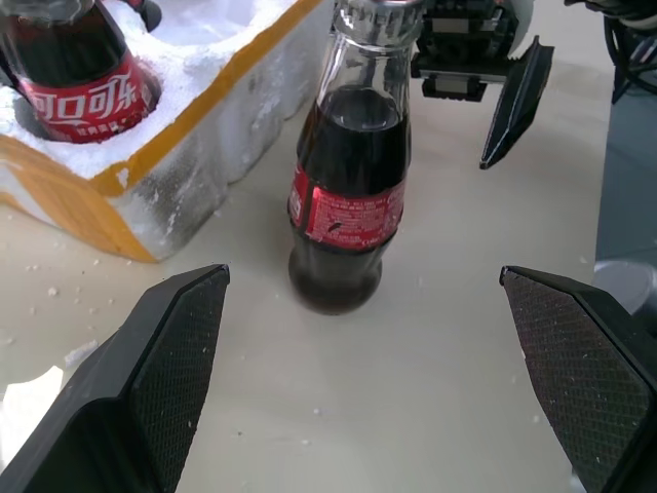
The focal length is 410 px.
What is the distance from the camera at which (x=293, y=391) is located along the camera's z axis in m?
0.222

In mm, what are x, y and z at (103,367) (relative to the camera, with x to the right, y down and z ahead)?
(-34, 18, 61)

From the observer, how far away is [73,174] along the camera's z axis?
0.172 meters

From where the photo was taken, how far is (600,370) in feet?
0.220

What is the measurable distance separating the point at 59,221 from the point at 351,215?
0.190 m

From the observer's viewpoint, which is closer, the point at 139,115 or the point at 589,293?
the point at 589,293

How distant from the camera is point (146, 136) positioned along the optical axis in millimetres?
190

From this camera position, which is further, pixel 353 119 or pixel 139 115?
pixel 139 115

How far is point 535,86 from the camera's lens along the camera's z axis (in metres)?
0.188

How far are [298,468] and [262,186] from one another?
0.188 metres

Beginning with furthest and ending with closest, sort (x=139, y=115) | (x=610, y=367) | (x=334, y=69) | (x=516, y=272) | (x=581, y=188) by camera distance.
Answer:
1. (x=581, y=188)
2. (x=139, y=115)
3. (x=334, y=69)
4. (x=516, y=272)
5. (x=610, y=367)

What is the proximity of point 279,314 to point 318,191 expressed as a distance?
0.103 m

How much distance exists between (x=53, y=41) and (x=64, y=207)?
3.56 inches

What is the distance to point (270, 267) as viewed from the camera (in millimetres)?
264

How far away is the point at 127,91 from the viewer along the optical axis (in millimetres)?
191

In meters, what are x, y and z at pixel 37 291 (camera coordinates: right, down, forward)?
(-0.175, 0.027, 0.244)

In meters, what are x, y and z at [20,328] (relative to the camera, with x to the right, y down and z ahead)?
(-0.176, 0.046, 0.231)

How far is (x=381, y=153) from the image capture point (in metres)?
0.159

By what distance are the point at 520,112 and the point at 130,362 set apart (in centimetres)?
18.3

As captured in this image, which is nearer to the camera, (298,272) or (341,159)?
(341,159)

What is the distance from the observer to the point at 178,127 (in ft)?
0.662

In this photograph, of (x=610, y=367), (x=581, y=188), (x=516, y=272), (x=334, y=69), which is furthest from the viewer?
(x=581, y=188)
